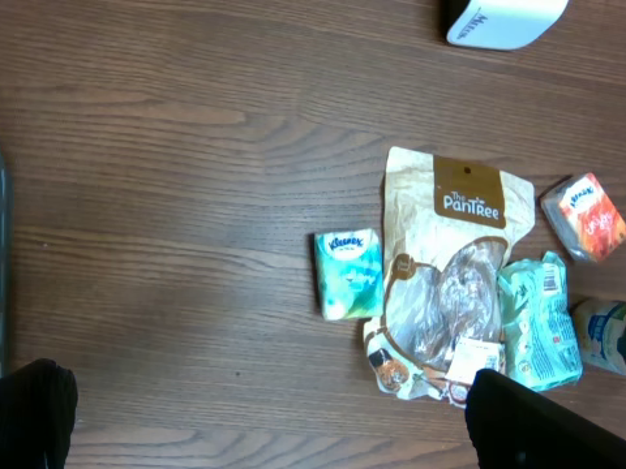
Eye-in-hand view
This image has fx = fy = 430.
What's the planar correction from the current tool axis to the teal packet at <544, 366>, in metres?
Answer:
0.255 m right / 0.206 m down
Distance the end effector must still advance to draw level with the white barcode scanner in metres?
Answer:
0.356 m
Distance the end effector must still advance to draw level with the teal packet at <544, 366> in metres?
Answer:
0.223 m
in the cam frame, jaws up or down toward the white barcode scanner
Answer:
up
